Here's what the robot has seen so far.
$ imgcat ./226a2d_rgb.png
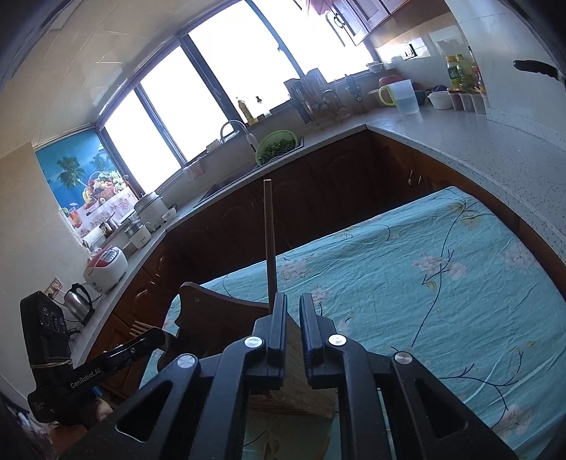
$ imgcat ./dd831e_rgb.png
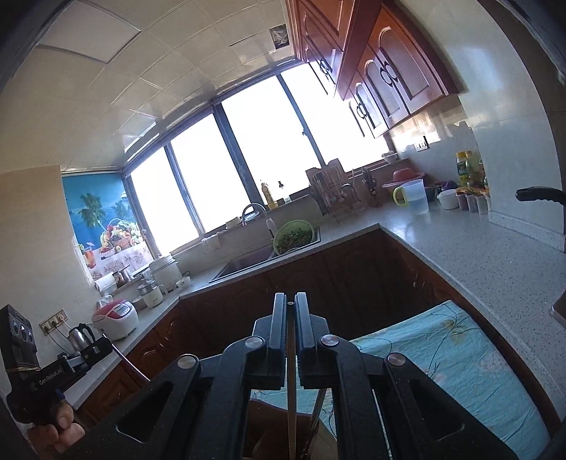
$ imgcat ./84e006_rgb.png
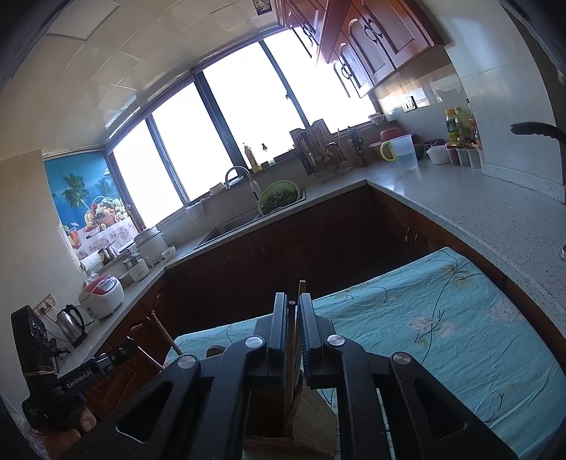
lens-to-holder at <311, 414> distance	15 centimetres
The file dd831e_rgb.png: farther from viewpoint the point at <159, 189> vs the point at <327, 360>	The point at <159, 189>
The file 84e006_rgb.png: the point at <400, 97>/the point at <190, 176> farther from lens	The point at <190, 176>
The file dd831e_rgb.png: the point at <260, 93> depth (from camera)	156 centimetres
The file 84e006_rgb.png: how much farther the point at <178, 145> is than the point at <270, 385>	156 centimetres
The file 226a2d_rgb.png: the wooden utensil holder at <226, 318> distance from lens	17 centimetres
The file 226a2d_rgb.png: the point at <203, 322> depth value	18 centimetres
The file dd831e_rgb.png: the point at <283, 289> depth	122 centimetres
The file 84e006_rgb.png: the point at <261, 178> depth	154 centimetres
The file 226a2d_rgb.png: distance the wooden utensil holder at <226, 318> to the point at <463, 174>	46 centimetres
